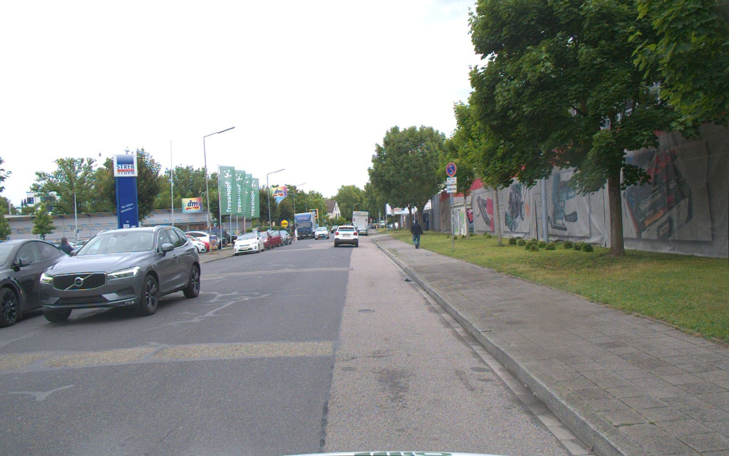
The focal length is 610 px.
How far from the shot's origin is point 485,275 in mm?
15691

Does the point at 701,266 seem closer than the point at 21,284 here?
No

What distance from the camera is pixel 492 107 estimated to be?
16.8 meters

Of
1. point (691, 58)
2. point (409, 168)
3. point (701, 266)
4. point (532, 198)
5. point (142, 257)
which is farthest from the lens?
point (409, 168)

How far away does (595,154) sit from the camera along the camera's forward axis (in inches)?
547

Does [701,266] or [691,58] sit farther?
[701,266]

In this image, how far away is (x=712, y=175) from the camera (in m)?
15.5

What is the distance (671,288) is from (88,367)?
872cm

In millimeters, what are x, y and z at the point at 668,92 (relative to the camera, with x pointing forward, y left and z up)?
(8119, -3941, 1663)

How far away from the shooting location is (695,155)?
643 inches

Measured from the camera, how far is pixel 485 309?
1005 centimetres

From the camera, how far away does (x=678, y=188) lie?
676 inches

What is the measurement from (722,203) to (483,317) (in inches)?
370

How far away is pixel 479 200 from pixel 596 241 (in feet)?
71.0

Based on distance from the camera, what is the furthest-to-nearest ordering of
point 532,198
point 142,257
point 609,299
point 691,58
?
point 532,198, point 142,257, point 609,299, point 691,58

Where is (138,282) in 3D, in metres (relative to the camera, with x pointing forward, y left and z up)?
(11.03, 4.18, -1.00)

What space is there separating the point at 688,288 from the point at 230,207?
4572 centimetres

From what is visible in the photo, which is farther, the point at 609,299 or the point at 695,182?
the point at 695,182

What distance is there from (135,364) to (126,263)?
4516mm

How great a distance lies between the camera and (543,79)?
14.2 meters

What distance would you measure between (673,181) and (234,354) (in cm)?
1463

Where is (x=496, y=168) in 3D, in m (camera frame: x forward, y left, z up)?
(16.83, -3.46, 1.47)

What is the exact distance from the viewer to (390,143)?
61.3m
